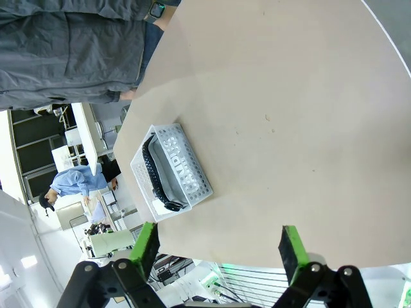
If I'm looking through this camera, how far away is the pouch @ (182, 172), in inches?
It's about 19.1 inches away.

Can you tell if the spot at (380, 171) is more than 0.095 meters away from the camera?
yes

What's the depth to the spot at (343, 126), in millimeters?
It's about 239 millimeters away.

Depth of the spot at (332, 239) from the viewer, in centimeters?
I'd say 30.0 centimeters.

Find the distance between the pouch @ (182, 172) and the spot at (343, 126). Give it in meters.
It's about 0.327 meters.

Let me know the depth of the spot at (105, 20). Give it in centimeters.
Close to 49.9 centimeters.

